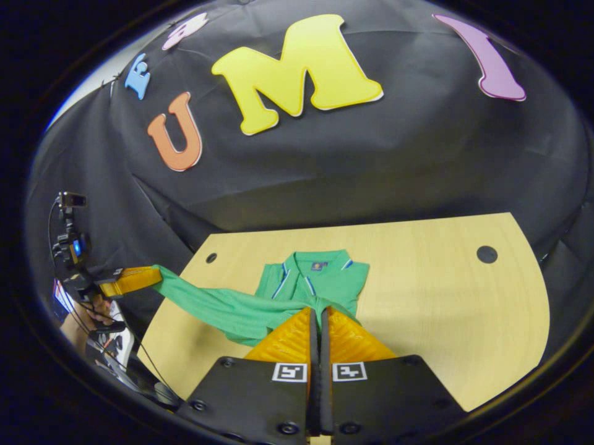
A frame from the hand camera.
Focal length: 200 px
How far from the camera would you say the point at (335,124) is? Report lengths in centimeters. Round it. 38
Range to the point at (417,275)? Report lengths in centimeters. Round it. 34
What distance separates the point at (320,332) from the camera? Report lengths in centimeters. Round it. 10
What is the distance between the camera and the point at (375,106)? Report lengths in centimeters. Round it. 32
